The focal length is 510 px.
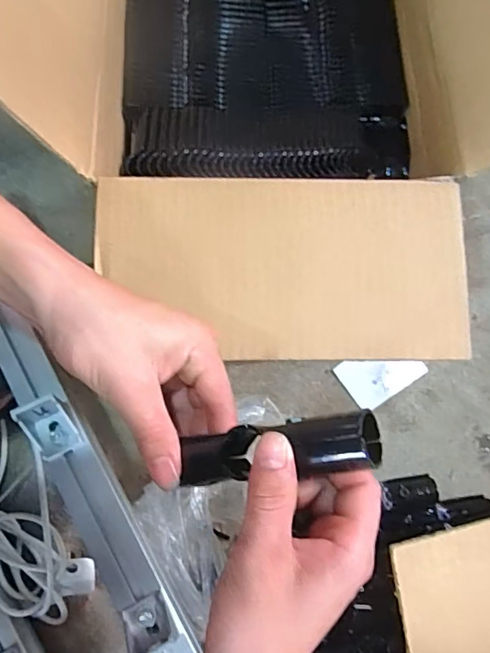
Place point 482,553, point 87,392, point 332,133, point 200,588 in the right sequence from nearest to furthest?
point 482,553 → point 200,588 → point 332,133 → point 87,392

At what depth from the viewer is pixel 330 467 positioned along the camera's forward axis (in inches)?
9.63

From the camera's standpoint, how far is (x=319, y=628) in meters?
0.215

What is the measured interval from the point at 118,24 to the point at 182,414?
50.5 centimetres

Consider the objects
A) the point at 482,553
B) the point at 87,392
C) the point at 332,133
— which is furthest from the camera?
the point at 87,392

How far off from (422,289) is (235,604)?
248mm

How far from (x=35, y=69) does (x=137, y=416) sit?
0.577m

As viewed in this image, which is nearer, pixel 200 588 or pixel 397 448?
pixel 200 588

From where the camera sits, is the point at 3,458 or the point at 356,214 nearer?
the point at 356,214

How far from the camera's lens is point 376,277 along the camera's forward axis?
1.191 feet

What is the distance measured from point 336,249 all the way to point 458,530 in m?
0.225

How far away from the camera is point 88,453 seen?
0.434 metres

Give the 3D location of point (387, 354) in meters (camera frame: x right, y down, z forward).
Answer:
(0.099, 0.023, 0.352)

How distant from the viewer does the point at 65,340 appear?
272 mm

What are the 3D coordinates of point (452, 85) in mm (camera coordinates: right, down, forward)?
(196, -218, 517)

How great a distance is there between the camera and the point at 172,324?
284 mm

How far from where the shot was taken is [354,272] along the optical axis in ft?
1.189

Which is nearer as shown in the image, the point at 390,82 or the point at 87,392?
the point at 390,82

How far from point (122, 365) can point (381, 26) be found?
0.454 metres

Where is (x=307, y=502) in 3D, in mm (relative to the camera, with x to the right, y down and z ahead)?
(35, 100, 268)

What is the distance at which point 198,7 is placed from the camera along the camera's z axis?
57.1 centimetres

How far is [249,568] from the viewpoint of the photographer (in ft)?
0.709

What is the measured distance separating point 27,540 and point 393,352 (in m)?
0.426
